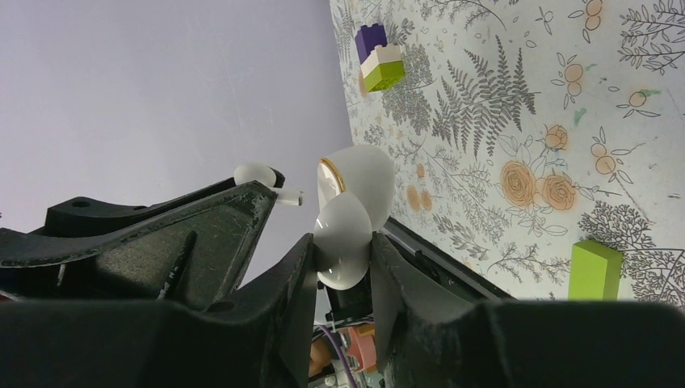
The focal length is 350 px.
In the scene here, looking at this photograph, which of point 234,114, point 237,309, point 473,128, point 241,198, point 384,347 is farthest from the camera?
point 234,114

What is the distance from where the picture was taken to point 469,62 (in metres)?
0.31

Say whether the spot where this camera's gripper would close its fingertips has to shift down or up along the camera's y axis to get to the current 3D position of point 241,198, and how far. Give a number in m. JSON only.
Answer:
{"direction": "up", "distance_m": 0.018}

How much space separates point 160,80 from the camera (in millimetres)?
687

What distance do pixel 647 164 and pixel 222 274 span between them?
22.7 cm

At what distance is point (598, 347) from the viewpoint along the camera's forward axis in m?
0.03

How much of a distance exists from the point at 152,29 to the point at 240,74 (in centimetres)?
17.7

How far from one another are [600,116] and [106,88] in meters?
0.78

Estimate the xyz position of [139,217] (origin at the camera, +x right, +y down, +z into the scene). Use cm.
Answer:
(-10.0, 0.9, 16.8)

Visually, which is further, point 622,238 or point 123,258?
point 622,238

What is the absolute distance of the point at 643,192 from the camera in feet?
0.64

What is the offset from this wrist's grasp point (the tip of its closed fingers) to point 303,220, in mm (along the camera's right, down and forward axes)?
(-101, 35, 687)

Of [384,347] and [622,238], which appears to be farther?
[622,238]

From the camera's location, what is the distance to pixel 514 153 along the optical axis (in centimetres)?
28.6

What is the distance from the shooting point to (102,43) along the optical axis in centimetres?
64.7

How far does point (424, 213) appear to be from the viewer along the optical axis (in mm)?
474

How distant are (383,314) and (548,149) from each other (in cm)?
21.8

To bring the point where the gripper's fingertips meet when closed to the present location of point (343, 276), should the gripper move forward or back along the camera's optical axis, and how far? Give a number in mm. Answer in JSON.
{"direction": "back", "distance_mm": 19}

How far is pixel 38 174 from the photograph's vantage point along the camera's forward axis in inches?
26.18

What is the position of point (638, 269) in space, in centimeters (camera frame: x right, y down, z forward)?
(17.7, 4.3, 20.8)

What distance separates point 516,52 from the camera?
258mm

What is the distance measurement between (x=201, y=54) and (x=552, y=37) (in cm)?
66.1

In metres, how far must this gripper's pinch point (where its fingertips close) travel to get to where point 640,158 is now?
0.18

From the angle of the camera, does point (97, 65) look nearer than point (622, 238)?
No

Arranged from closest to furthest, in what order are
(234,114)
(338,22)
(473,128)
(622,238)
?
1. (622,238)
2. (473,128)
3. (338,22)
4. (234,114)

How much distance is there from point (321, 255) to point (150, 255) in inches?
2.85

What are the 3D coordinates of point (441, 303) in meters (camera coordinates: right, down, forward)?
(0.021, 0.023, 0.076)
